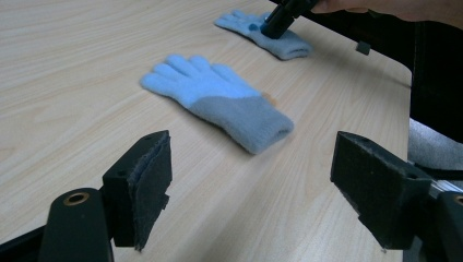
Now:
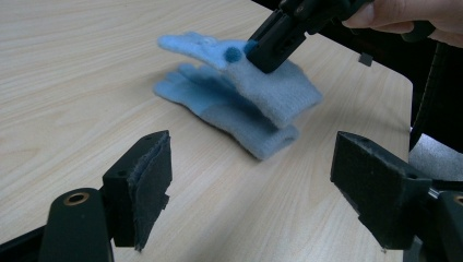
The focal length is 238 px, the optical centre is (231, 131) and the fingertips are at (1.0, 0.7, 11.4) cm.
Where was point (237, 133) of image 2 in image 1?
[228, 127]
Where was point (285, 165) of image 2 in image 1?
[279, 159]
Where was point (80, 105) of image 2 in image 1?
[61, 100]
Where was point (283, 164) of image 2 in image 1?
[277, 158]
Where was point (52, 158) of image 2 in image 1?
[30, 157]
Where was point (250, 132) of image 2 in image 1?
[242, 125]
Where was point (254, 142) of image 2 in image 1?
[247, 136]
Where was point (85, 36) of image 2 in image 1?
[68, 28]
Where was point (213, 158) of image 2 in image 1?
[203, 153]
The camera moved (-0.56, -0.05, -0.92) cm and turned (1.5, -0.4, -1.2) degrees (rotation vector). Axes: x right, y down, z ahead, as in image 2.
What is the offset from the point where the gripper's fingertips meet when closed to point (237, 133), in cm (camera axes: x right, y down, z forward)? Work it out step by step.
Same point in image 1: (228, 127)
Lens distortion: small
Corrected for the turn = (228, 127) rotated by (-1.5, 0.4, 1.2) degrees = (230, 133)
Disparity in x = 230 - 237 = -7 px, too small to triangulate
Estimated depth ≈ 18.6 cm
Right of the camera = (x - centre x) × depth / focal length = (237 - 231) × 18.6 / 238 = 0.5 cm
Down from the camera = (y - centre y) × depth / focal length = (133 - 131) × 18.6 / 238 = 0.2 cm
Offset = (right, down, depth) - fingertips = (0.5, 0.2, 18.6) - (1.0, 0.7, 11.4) = (-0.5, -0.5, 7.2) cm
Is that point where the fingertips would close? no
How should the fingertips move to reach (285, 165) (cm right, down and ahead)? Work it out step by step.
Same point in image 1: (279, 159)
Lens distortion: small
Corrected for the turn = (279, 159) rotated by (-1.5, 0.4, 1.2) degrees = (280, 166)
Disparity in x = 280 - 285 = -5 px, too small to triangulate
Estimated depth ≈ 19.5 cm
Right of the camera = (x - centre x) × depth / focal length = (285 - 231) × 19.5 / 238 = 4.4 cm
Down from the camera = (y - centre y) × depth / focal length = (165 - 131) × 19.5 / 238 = 2.8 cm
Offset = (right, down, depth) - fingertips = (4.4, 2.8, 19.5) - (1.0, 0.7, 11.4) = (3.4, 2.1, 8.1) cm
Is that point where the fingertips would close? no
